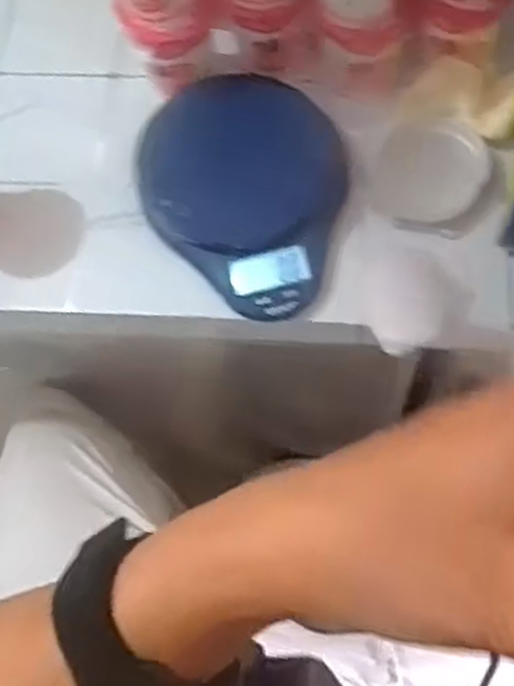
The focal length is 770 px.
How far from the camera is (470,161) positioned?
51.4 cm

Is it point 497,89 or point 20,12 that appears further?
point 20,12

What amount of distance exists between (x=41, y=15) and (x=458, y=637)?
0.60 m

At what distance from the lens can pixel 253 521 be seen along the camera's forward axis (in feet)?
0.78

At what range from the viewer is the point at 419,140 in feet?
1.73

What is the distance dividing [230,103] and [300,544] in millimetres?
392

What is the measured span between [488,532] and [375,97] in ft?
1.33

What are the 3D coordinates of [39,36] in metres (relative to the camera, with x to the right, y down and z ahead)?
(-0.181, -0.254, 0.624)

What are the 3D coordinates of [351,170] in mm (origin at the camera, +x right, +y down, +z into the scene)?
(67, -122, 535)

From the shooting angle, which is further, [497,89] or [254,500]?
[497,89]

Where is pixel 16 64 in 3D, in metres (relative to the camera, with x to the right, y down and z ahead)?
(-0.192, -0.222, 0.603)

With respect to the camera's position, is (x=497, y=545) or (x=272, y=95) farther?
(x=272, y=95)

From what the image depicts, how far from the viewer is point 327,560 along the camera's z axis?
22.4 centimetres

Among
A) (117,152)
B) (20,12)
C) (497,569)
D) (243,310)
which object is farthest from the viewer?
(20,12)

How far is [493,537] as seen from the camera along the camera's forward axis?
0.21 meters

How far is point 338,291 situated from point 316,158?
0.326 feet

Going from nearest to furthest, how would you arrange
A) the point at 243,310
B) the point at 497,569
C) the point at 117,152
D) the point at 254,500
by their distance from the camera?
1. the point at 497,569
2. the point at 254,500
3. the point at 243,310
4. the point at 117,152

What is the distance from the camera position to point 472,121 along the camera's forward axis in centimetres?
53.5

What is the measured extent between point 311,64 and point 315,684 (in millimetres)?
420

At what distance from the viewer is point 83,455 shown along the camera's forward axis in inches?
28.94

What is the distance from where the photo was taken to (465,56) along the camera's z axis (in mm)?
530

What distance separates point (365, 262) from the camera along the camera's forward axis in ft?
1.70
